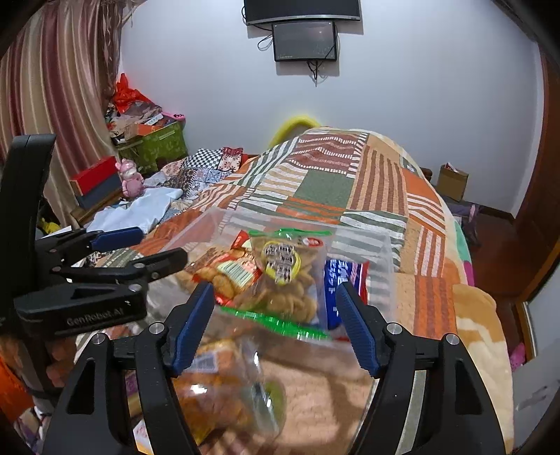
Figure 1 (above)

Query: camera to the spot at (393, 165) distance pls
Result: 0.508 m
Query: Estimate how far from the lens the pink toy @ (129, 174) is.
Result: 0.867 m
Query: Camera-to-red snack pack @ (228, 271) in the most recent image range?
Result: 0.210 m
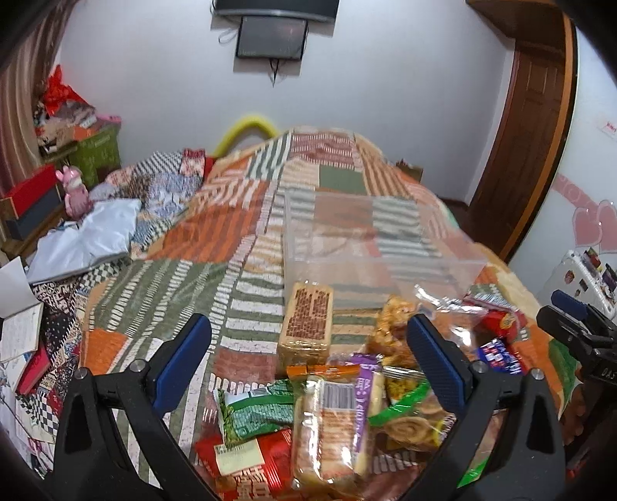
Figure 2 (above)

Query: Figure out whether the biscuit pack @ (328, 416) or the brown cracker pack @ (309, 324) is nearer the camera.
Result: the biscuit pack
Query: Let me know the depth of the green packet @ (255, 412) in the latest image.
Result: 0.130 m
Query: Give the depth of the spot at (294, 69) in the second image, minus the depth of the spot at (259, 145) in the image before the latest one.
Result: -0.393 m
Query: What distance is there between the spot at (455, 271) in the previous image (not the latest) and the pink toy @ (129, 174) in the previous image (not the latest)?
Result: 1.248 m
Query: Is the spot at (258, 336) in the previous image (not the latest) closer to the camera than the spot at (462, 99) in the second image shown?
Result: yes
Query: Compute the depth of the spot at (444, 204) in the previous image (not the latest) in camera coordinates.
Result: 0.400 m
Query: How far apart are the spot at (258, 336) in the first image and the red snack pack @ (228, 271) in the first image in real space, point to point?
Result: 0.071 m
